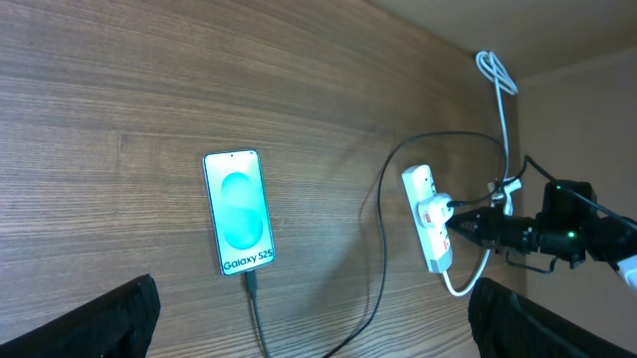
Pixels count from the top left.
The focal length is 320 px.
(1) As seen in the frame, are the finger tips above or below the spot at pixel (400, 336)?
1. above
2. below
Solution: 1
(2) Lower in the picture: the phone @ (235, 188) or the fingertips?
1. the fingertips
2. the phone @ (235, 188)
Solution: 1
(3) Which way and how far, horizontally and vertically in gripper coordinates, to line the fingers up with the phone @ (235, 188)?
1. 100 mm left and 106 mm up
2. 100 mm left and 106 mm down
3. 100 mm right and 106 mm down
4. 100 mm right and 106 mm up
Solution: 2
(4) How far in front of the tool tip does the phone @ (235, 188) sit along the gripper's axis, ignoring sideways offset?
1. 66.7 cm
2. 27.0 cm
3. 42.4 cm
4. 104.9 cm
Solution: 2
